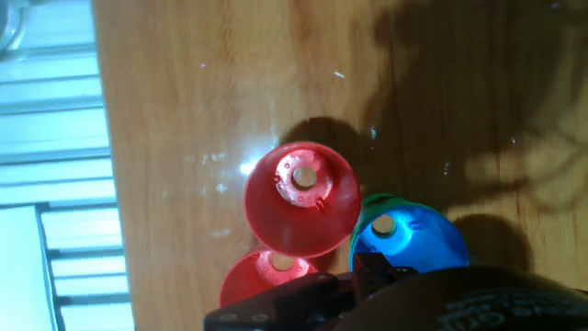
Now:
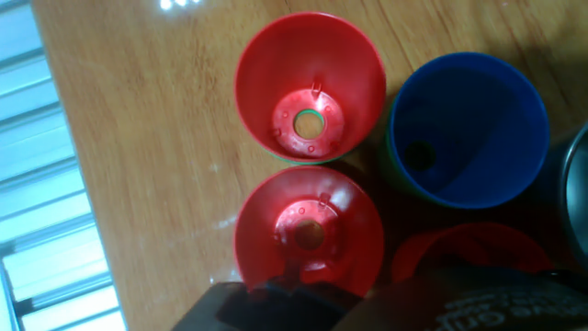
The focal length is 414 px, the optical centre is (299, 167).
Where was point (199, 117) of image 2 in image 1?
[217, 135]
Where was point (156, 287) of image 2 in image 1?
[160, 262]
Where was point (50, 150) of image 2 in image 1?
[89, 135]
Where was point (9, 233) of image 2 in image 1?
[46, 196]
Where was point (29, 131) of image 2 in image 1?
[72, 116]
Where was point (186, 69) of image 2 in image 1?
[213, 92]
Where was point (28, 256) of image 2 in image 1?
[60, 217]
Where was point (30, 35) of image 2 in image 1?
[82, 30]
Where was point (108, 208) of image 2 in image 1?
[131, 193]
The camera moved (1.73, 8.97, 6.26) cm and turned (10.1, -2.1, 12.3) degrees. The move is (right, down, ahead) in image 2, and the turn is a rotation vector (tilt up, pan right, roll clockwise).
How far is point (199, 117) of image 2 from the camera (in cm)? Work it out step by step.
In image 1: (217, 135)
Lens distortion: small
With the camera's turn undone = (217, 135) rotated by (-10.1, 2.1, -12.3) degrees = (235, 224)
Parallax in y = 224 - 117 = 107 px
Pixels from centre = 224 - 167 = 57 px
Depth = (focal length * move down - pixels from centre * move ahead) / parallax = (414 * 8.97 - 57 * 6.26) / 107 = (3713.58 - 356.82) / 107 = 3356.76 / 107 = 31.4 cm
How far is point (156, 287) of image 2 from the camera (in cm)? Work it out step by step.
In image 1: (160, 262)
Lens distortion: small
With the camera's turn undone = (160, 262) rotated by (-10.1, 2.1, -12.3) degrees = (201, 369)
Parallax in y = 369 - 287 = 82 px
Pixels from centre = 369 - 167 = 202 px
Depth = (focal length * move down - pixels from centre * move ahead) / parallax = (414 * 8.97 - 202 * 6.26) / 82 = (3713.58 - 1264.52) / 82 = 2449.06 / 82 = 29.9 cm
